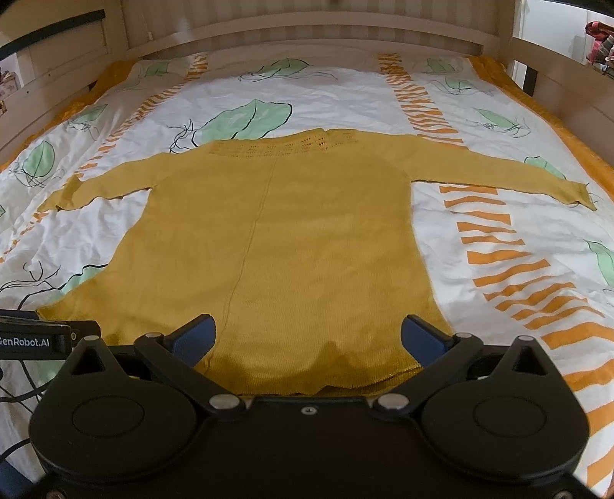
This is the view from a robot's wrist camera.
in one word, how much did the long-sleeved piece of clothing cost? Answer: unknown
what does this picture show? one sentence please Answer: a mustard-yellow long-sleeved garment is laid out with its sleeves spread on a bed with a white leaf-patterned sheet, with a black robot gripper in the foreground.
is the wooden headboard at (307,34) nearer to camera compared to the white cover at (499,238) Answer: no
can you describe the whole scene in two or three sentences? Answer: a mustard-yellow garment lies flat on a bed with its sleeves stretched out to both sides. the bedding is white with green leaves and orange stripes, and a pale bed frame runs around the far end. a black gripper with blue pads reaches in from the bottom of the view.
